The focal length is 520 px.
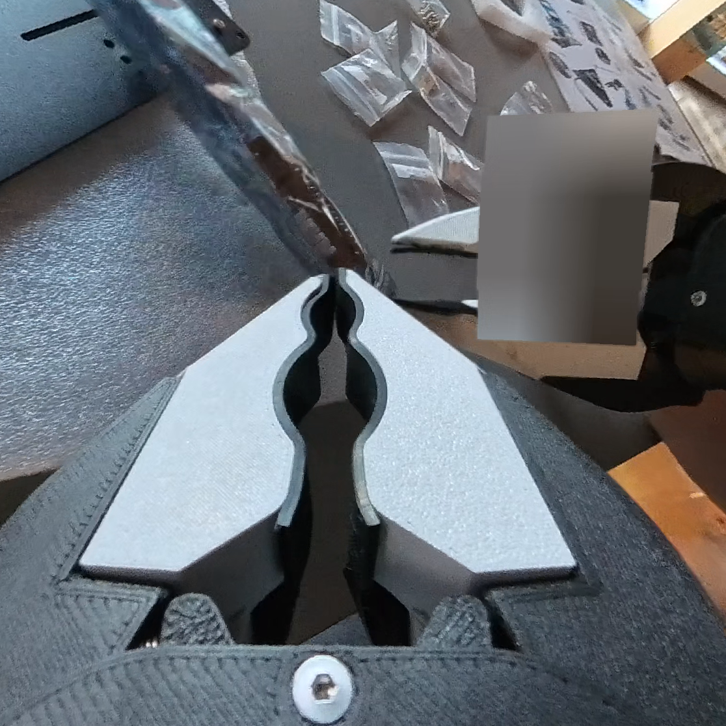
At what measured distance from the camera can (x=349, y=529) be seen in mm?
191

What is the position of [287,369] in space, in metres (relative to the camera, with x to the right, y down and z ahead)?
(-0.015, 0.001, 0.098)

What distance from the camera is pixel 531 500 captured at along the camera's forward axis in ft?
0.249

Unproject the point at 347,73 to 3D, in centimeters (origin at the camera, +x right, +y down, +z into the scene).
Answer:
(-1.1, -16.9, 29.0)

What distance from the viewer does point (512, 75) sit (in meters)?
0.455

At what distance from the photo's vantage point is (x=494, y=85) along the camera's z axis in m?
0.421

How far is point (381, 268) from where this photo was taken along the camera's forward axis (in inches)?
9.25

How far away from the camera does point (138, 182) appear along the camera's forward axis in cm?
18.2

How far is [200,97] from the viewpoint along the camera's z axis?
136mm

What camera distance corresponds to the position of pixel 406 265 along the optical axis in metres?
0.264

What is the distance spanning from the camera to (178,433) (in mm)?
84

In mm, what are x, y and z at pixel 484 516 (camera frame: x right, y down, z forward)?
(16, 20, 73)
